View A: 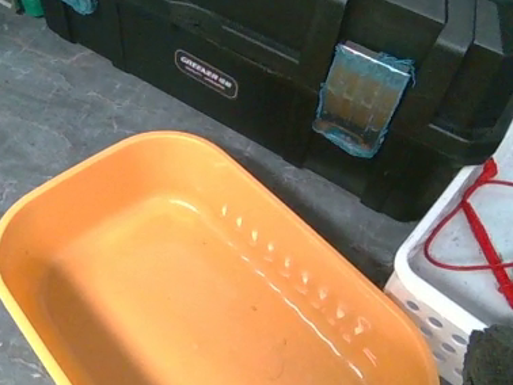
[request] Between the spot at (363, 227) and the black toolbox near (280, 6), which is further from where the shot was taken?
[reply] spot at (363, 227)
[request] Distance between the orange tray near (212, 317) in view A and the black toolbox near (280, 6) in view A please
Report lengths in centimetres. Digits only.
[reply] 20.2
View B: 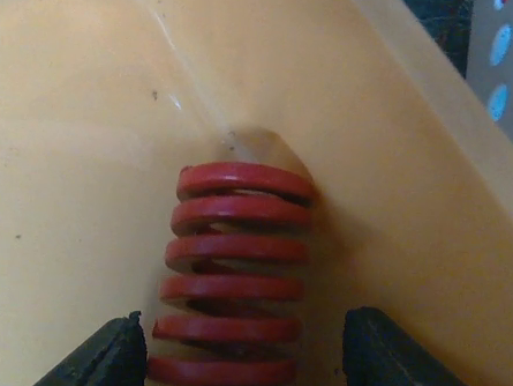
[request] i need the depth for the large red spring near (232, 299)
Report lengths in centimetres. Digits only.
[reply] 8.6
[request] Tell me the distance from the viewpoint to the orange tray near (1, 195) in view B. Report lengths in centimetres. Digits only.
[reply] 11.0
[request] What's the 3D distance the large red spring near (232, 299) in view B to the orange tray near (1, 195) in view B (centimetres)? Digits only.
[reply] 6.7
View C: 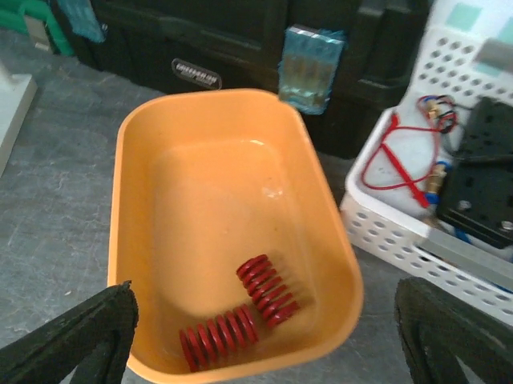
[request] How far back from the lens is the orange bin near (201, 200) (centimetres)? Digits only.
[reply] 30.7
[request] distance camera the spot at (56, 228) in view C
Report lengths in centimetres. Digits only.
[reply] 28.6
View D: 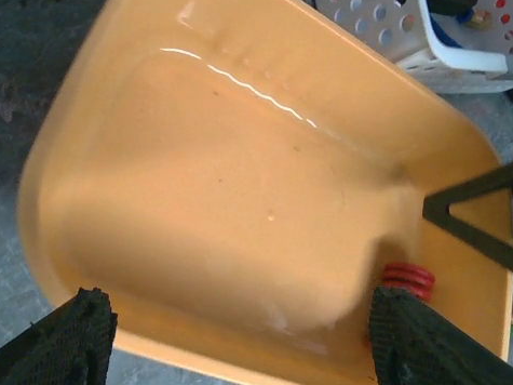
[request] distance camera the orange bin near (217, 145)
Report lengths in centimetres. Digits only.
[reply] 23.1
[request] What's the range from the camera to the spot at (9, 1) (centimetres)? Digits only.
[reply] 19.6
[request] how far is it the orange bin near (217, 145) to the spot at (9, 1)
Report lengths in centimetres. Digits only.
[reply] 12.4
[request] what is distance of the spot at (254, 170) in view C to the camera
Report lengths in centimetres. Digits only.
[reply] 33.0
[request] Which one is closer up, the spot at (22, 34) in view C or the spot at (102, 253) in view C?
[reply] spot at (102, 253) in view C
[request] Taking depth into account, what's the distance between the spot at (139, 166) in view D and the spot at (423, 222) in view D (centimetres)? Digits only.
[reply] 19.4
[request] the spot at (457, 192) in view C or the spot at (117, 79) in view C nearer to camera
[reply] spot at (457, 192) in view C
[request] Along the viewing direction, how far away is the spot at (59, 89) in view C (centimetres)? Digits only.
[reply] 39.0
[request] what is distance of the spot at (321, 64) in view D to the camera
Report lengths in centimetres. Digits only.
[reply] 22.3
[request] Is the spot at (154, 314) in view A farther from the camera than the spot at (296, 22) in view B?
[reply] Yes
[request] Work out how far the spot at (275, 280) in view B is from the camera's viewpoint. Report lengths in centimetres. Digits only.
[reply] 8.7
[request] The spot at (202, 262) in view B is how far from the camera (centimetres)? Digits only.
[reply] 9.2
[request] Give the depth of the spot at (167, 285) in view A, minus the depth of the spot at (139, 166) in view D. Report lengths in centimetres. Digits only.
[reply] 14.4
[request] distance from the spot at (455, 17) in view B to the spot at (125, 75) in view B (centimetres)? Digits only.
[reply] 9.5
